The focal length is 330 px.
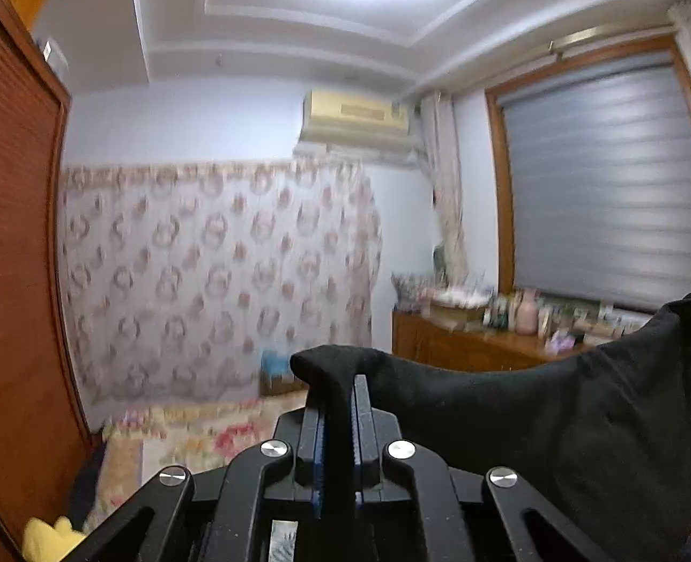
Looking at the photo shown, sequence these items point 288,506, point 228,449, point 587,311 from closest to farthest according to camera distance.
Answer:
point 288,506 → point 228,449 → point 587,311

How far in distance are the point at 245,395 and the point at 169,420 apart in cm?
94.7

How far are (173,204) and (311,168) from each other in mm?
973

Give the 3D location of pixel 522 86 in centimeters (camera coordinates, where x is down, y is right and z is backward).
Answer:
(-132.7, 118.0, -171.0)

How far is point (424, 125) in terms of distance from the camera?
2472mm

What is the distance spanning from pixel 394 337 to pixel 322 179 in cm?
131.2

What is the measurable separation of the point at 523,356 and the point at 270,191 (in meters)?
1.836

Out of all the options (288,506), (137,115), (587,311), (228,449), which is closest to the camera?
(288,506)

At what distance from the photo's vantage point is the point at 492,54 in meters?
1.595

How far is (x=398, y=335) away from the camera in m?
2.514

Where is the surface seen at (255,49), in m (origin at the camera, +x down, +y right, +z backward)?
(-1.580, -0.590, -1.791)

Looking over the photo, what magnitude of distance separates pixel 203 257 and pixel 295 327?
786 millimetres

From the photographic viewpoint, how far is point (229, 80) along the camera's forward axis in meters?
1.983

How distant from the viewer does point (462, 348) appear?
1.869 metres

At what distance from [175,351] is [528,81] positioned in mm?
2944

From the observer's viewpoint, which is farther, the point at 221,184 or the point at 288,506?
the point at 221,184

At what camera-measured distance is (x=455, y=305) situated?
6.512ft

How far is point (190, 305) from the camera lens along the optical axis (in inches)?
78.69

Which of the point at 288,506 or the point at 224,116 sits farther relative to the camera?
the point at 224,116

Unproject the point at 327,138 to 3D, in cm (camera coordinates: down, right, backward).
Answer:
(-100.3, -11.9, -218.2)

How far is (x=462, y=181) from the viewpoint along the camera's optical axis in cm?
236.1

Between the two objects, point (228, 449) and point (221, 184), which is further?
point (221, 184)

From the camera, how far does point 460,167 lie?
237.4 centimetres
